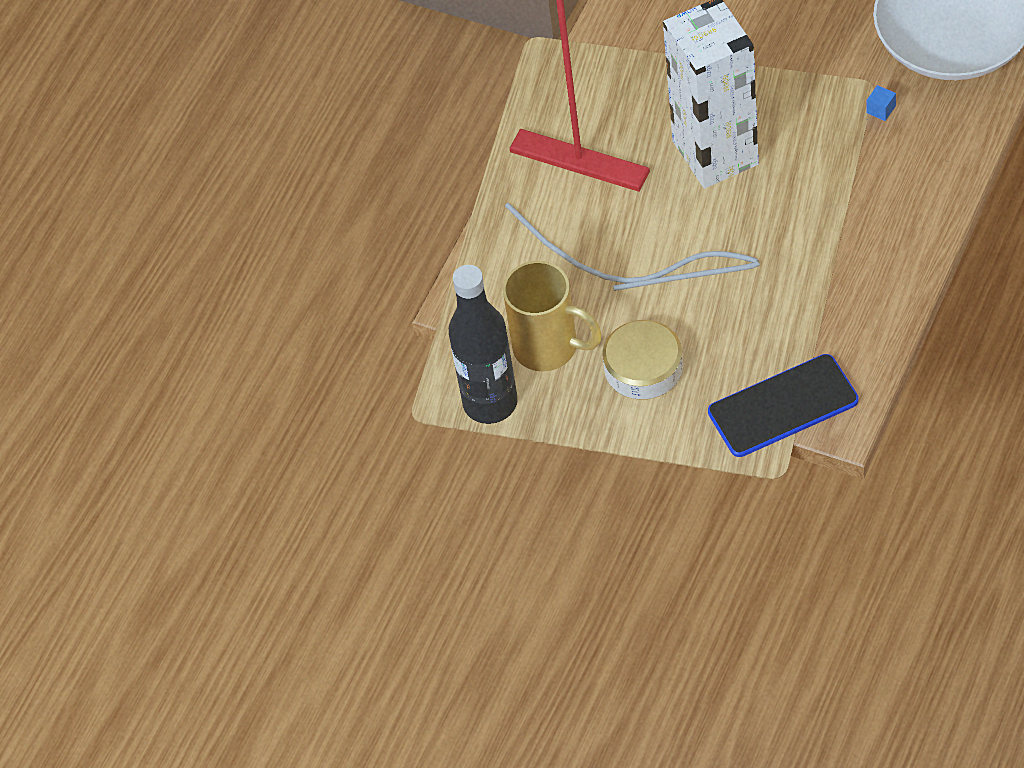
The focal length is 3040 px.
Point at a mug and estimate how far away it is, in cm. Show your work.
Position in the image: (544, 316)
Endpoints: (516, 268), (567, 360)
Span in pixels = √((567 - 516)² + (360 - 268)²) = 105 px
True span ≈ 11.9 cm
Depth = focal length × true span / span in pixels = 3040 × 11.9 / 105 = 344.5 cm
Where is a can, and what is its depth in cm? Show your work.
Position in the image: (642, 359)
Endpoints: (603, 360), (682, 360)
Span in pixels = 682 - 603 = 79 px
True span ≈ 8.4 cm
Depth = focal length × true span / span in pixels = 3040 × 8.4 / 79 = 323.2 cm
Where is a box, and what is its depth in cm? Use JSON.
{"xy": [711, 92], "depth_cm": 327.2}
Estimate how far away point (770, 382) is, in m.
3.246
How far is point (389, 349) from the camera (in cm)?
415.2
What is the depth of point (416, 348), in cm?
414.8
